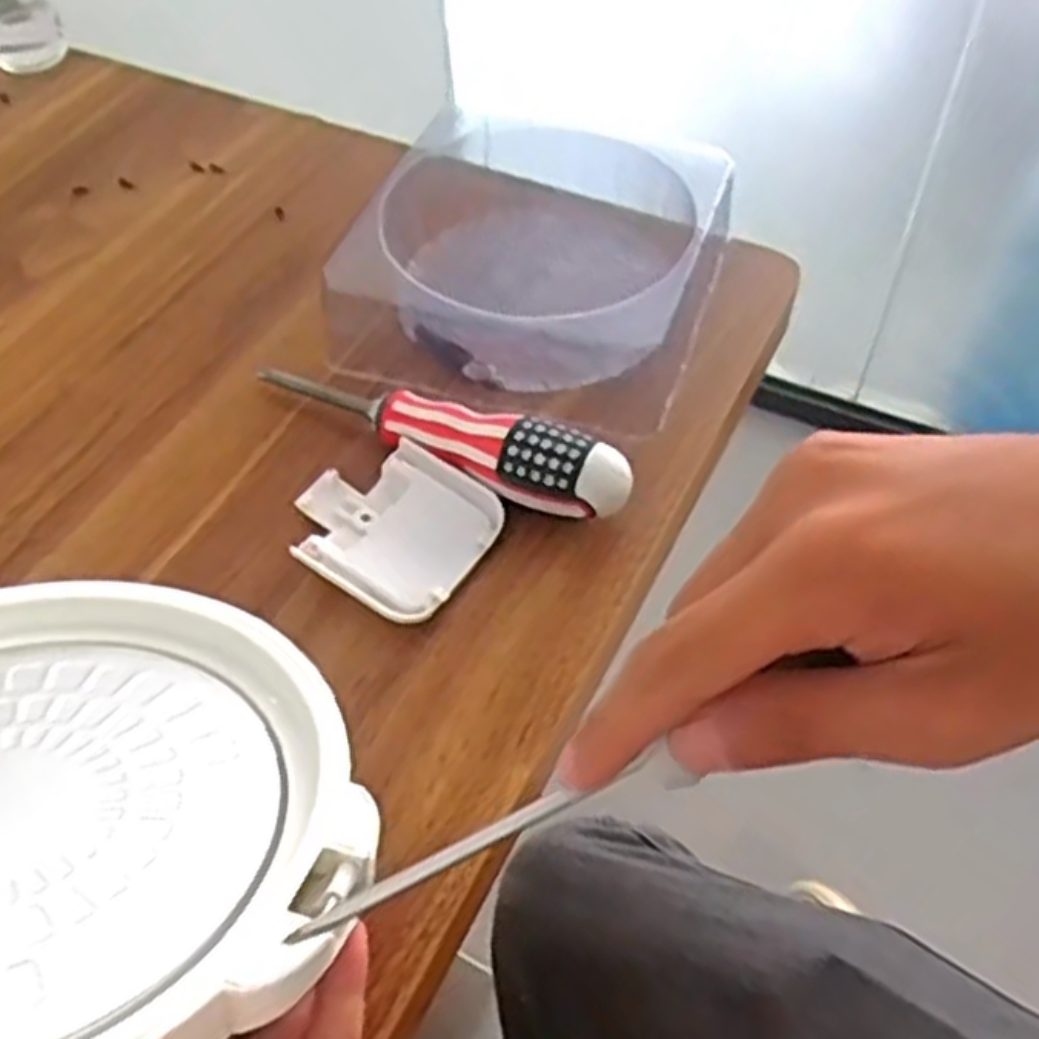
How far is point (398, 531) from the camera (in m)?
0.417
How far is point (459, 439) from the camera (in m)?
0.432
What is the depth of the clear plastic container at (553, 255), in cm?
51.2
